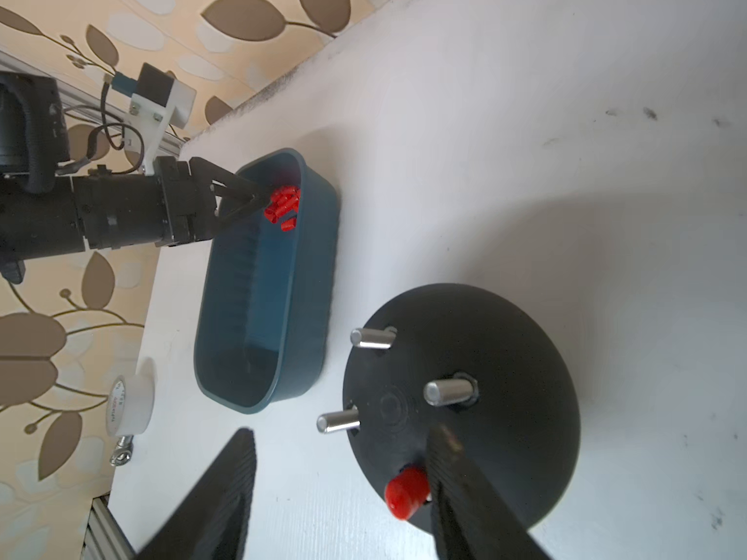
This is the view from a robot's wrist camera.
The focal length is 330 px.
Only counting the approach direction, the blue tray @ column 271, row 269 is forward of the fingertip plane by 31 centimeters.
Lining my fingers up with the blue tray takes a sideways move of 9 centimeters to the left.
